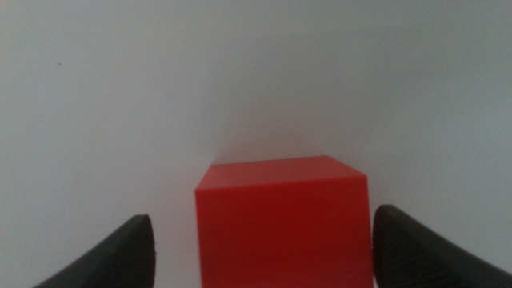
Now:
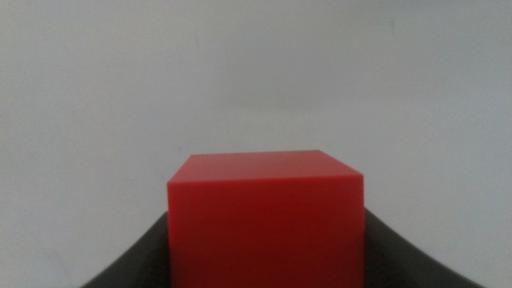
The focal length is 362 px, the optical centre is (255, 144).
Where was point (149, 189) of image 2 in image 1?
out of view
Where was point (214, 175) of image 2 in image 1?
moved
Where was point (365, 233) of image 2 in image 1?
on the gripper
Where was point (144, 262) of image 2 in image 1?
on the gripper
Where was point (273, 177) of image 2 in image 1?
moved
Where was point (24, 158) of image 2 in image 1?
out of view
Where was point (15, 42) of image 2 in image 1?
out of view
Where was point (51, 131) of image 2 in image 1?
out of view
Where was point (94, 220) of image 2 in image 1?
out of view
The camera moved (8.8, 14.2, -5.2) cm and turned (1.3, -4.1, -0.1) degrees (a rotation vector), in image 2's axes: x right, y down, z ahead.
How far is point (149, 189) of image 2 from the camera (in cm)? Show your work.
In image 1: out of view, so can't triangulate
Estimated depth ~ 22.1 cm
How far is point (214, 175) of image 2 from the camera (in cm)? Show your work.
In image 1: it moved, so can't triangulate
Estimated depth ~ 11.0 cm
